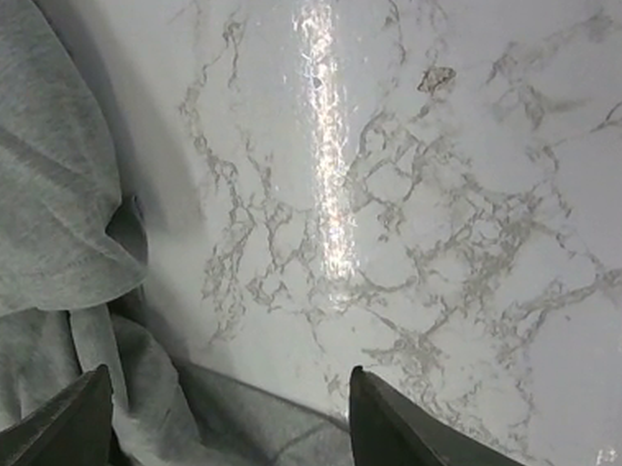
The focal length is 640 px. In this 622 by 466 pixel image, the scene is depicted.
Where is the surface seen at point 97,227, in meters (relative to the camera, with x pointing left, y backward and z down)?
(0.087, -0.255, -0.003)

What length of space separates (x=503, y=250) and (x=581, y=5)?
0.085 metres

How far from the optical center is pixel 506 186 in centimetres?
24.1

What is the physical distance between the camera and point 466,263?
25.6 centimetres

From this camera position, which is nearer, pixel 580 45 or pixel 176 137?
pixel 580 45

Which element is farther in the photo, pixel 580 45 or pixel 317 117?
pixel 317 117

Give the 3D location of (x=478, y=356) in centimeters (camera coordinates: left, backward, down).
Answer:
(-6.8, -26.9, 5.1)

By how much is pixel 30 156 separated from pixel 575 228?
0.207 meters

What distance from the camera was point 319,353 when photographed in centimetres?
29.7

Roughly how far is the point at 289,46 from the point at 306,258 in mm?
87

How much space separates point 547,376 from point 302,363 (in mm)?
106

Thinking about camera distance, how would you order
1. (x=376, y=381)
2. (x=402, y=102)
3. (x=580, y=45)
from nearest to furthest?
1. (x=376, y=381)
2. (x=580, y=45)
3. (x=402, y=102)

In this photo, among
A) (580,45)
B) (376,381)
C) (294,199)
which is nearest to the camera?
(376,381)

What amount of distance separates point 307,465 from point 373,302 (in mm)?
96

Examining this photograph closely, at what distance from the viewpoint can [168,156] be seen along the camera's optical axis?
28.6 cm

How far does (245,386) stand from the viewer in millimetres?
319

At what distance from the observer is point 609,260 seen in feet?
0.779

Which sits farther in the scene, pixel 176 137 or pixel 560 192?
pixel 176 137

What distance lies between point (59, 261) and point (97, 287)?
0.061 ft

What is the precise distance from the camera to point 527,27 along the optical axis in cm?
22.0

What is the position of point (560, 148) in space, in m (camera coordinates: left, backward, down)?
(-0.083, -0.230, -0.028)

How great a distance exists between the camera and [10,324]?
290 millimetres

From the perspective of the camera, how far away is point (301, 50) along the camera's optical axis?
0.248 meters
